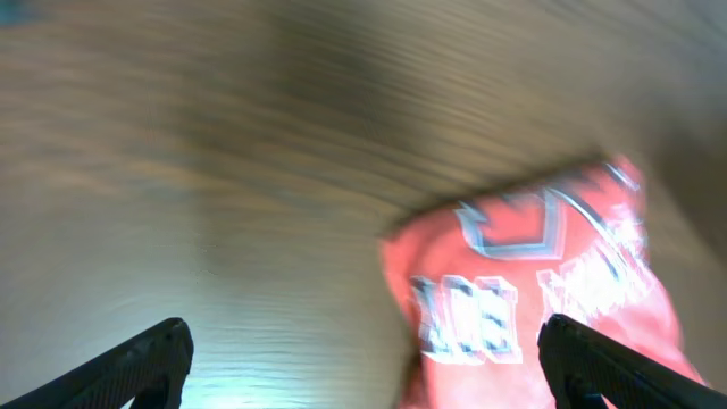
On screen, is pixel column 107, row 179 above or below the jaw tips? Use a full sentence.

In the frame, pixel column 107, row 179 is above the jaw tips.

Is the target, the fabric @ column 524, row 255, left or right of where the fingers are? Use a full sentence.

Measured against the claw, the fabric @ column 524, row 255 lies right.

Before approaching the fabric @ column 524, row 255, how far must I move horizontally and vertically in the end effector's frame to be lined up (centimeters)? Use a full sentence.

The in-plane displacement from the gripper axis to the fabric @ column 524, row 255 amounts to 10.4 cm to the right and 6.2 cm down.

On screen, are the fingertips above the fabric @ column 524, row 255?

No.

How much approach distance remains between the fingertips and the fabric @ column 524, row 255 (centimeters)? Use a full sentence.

Along where the gripper points, the separation between its tips and the fabric @ column 524, row 255 is 13.0 cm.

